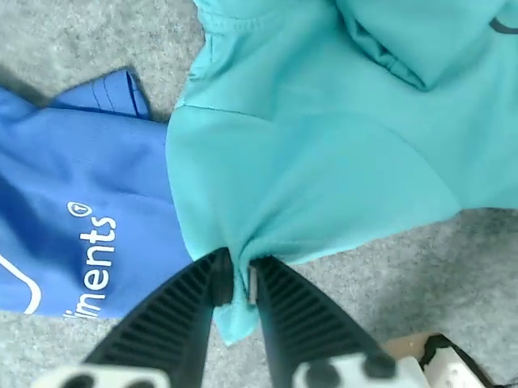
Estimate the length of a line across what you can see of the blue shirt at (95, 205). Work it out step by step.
Actual size ≈ 13.9 cm
Edges: (95, 78), (95, 318)
Size in pixels = 318 − 78 = 240 px
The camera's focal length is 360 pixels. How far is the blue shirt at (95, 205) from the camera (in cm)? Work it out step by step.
Depth = focal length × actual size ÷ size in pixels = 360 × 13.9 ÷ 240 = 20.9 cm
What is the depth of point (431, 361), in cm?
24.4
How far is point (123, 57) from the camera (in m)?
0.189
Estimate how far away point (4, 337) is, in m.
0.250
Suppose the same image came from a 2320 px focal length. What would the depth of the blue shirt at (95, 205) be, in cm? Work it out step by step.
Depth = focal length × actual size ÷ size in pixels = 2320 × 13.9 ÷ 240 = 134.4 cm
